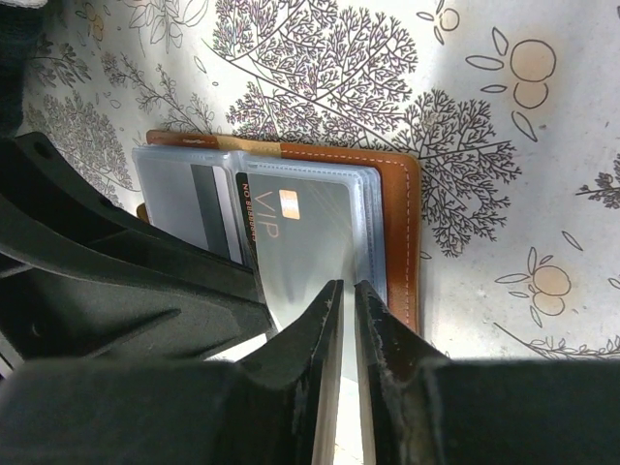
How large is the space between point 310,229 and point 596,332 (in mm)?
98

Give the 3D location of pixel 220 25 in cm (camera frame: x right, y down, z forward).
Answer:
(-3.4, -8.0, 16.5)

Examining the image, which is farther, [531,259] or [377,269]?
[377,269]

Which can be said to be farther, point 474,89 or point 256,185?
point 256,185

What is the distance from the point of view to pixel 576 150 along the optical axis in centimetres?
9.7

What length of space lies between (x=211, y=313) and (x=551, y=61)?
142mm

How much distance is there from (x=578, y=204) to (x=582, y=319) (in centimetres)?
3.4

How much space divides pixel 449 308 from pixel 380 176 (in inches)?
2.03

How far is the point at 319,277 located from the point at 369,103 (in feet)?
0.23

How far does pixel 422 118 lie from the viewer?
12.2 centimetres

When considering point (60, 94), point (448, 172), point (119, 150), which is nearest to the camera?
point (448, 172)

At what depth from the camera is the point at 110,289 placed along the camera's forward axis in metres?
0.16

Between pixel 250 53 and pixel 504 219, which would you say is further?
pixel 250 53

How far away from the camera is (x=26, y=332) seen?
154 mm

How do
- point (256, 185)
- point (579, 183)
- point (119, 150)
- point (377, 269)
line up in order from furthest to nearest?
point (119, 150), point (256, 185), point (377, 269), point (579, 183)

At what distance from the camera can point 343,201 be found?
0.14m

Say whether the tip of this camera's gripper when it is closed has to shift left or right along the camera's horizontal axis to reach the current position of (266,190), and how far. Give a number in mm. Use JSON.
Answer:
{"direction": "left", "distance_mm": 30}

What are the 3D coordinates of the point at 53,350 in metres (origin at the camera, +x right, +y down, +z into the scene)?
(-0.093, 0.043, 0.161)

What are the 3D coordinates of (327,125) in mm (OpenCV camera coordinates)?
(7, -38, 148)

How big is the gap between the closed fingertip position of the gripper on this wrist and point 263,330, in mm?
47

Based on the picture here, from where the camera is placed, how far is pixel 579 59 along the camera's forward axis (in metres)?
0.09

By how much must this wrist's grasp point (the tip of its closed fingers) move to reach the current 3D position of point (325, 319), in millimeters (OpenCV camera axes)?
(-10, 2, -40)

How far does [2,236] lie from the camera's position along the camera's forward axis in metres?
0.14

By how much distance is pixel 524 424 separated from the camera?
0.03m

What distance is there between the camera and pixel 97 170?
0.30 meters

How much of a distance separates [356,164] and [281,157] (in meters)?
0.04

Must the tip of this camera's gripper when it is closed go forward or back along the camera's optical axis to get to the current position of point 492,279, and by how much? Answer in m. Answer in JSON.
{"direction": "back", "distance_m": 0.023}
